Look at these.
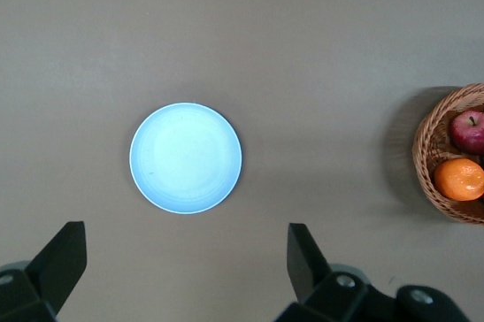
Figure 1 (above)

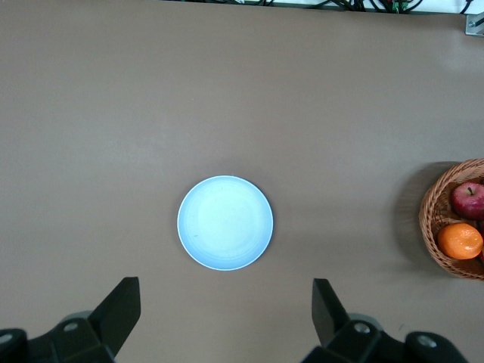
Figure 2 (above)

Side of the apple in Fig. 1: right.
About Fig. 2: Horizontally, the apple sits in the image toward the right.
